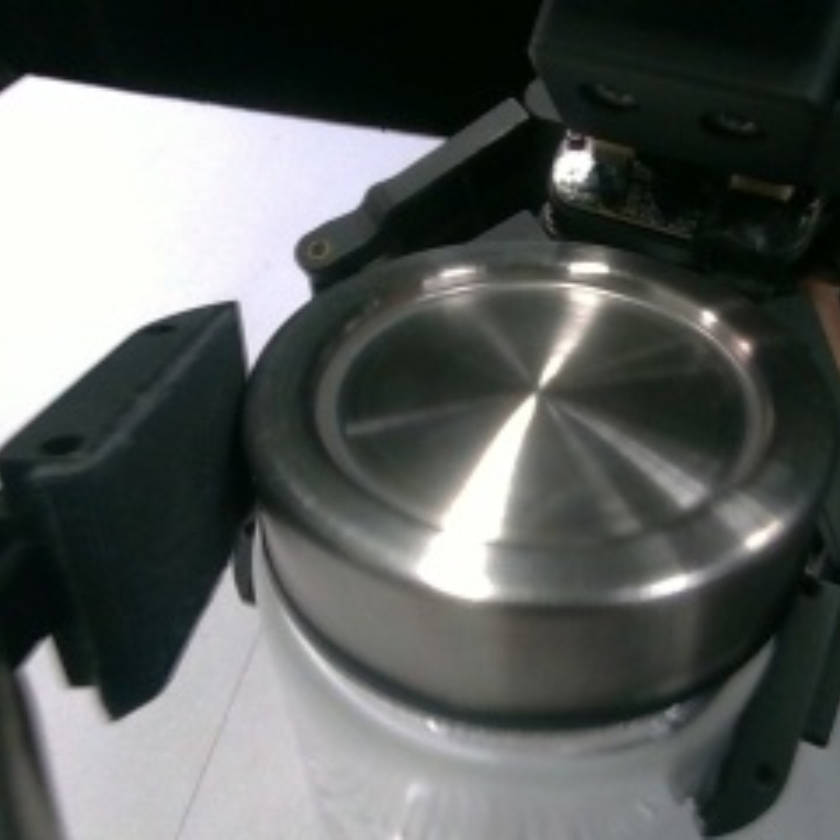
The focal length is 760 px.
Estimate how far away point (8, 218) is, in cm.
40.8
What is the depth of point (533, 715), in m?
0.086
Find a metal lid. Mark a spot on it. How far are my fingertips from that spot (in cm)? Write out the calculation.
Where the fingertips would meet: pixel (548, 387), depth ≈ 10.8 cm
Metal lid: pixel (544, 421), depth ≈ 9.6 cm
Forward = object depth − fingertip depth = 9.6 − 10.8 = -1.2 cm
Right of the fingertips ≈ -0.1 cm
Down from the fingertips ≈ 0.5 cm
Straight-line distance = √(forward² + right² + down²) = √((-1.2)² + (-0.1)² + 0.5²) = 1.3 cm
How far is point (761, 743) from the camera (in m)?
0.106
